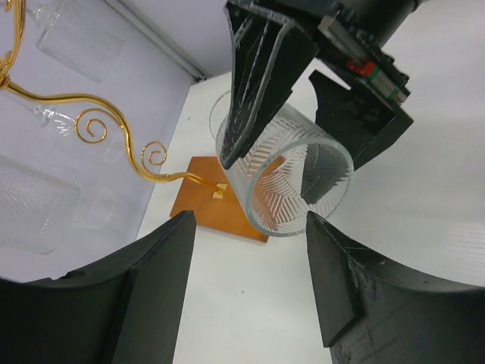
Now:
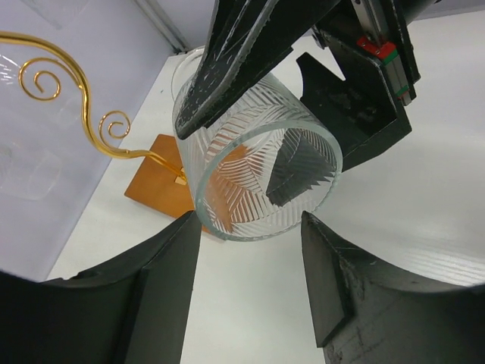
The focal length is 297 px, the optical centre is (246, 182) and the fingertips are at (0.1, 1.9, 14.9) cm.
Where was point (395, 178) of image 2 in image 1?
[417, 159]
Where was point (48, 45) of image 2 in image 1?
[93, 98]
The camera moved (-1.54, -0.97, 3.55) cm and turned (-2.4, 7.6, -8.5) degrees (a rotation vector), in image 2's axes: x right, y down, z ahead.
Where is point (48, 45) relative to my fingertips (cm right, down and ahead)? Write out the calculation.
Same point in image 1: (93, 98)
Lens distortion: small
With the camera's turn undone = (93, 98) rotated by (2.4, -7.6, 8.5) degrees = (53, 50)
Parallax in x = 53 − 48 = 5 px, too small to triangulate
Estimated depth ≈ 26.4 cm
Right of the camera ≈ -17.9 cm
Down from the camera ≈ -12.3 cm
Offset = (right, down, depth) − fingertips = (-17.9, -12.3, 26.4) − (0.1, 1.9, 14.9) = (-18.0, -14.2, 11.5) cm
Between the fingers? no
